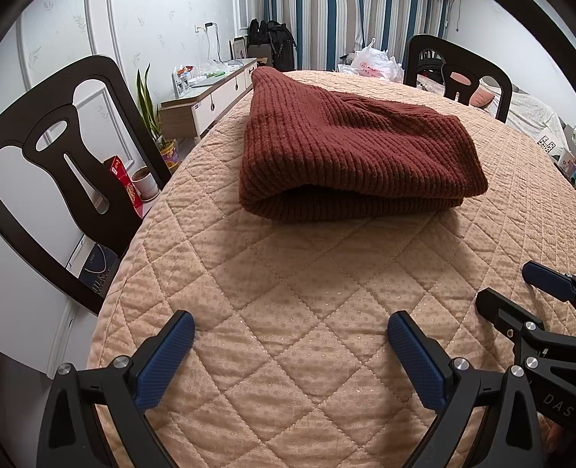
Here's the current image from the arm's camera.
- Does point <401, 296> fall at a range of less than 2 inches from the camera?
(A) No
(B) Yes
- A
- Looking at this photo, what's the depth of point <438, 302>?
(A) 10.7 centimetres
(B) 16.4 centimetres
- A
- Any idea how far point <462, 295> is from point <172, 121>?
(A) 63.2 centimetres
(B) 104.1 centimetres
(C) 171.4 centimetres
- C
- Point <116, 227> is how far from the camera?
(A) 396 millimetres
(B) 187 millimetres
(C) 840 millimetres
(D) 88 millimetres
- A
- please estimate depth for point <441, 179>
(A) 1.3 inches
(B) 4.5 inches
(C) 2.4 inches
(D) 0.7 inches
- B
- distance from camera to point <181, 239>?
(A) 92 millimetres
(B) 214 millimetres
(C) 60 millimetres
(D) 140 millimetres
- D
